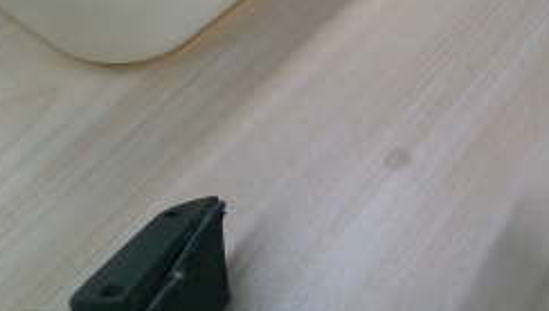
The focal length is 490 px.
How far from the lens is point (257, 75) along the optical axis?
138mm

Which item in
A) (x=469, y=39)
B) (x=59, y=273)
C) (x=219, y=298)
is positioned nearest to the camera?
(x=219, y=298)

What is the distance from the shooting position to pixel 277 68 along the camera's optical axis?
0.456 feet

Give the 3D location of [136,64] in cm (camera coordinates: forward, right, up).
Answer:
(14.6, -3.7, 2.5)

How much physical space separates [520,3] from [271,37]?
0.254ft

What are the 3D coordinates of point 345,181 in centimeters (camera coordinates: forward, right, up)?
(11.6, 1.7, -0.6)

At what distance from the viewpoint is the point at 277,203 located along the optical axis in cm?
11.5

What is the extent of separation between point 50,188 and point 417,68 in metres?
0.098

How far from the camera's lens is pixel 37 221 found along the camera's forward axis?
121 millimetres

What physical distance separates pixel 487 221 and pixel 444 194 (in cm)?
1.2

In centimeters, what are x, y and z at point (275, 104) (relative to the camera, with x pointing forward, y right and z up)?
(13.2, 0.1, 1.3)

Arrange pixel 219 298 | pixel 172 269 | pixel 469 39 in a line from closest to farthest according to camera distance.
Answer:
pixel 172 269, pixel 219 298, pixel 469 39

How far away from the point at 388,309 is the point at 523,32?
93mm

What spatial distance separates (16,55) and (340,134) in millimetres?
96

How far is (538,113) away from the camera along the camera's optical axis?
0.121 m

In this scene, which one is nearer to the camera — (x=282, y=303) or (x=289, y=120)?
(x=282, y=303)

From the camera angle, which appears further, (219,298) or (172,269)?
(219,298)

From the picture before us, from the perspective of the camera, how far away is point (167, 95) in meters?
0.138

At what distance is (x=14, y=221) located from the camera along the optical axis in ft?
0.399

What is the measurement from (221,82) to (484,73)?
72 millimetres

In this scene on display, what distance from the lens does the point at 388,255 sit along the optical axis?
105 millimetres

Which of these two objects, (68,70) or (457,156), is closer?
(457,156)

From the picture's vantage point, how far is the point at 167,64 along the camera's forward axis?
14.4 cm
